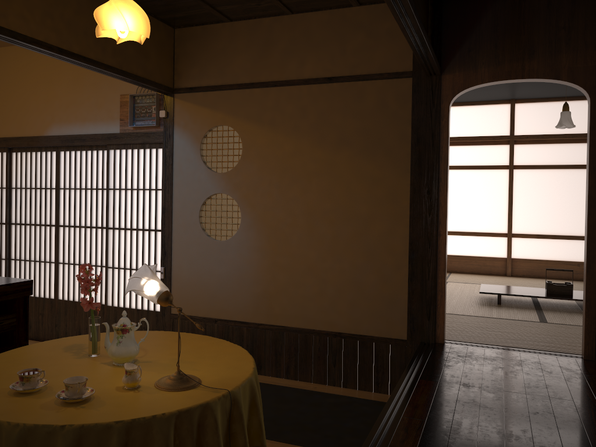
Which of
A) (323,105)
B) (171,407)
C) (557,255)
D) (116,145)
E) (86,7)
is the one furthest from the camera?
(557,255)

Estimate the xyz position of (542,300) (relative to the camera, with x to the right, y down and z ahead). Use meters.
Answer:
(2.70, 1.01, 5.68)

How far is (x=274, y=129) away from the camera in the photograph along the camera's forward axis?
434cm

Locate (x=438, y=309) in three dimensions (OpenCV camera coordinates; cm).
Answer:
(105, 75, 386)

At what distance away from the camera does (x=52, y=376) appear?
2.27 metres

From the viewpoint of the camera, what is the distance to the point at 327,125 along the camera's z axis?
4169 mm

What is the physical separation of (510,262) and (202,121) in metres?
5.18

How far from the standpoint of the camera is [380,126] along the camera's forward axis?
4016 mm

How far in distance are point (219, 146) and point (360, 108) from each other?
2088 mm

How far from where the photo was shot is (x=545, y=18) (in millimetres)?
3594

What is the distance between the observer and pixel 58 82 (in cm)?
519

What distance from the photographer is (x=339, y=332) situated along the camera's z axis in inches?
163

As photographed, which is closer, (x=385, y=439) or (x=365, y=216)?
(x=385, y=439)

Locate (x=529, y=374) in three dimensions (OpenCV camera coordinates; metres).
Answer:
(1.43, 1.03, 3.19)

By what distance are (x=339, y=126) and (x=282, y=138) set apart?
0.50 meters

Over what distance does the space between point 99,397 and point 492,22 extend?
345cm

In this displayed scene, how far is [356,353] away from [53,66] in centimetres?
407

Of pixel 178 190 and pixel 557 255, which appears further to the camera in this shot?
pixel 557 255

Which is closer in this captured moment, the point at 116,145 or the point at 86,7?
the point at 86,7

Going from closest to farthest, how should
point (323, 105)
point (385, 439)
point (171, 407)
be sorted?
point (171, 407)
point (385, 439)
point (323, 105)

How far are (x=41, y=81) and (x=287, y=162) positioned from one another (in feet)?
9.42

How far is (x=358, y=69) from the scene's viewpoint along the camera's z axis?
4073 millimetres

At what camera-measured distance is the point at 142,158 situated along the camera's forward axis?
676 cm
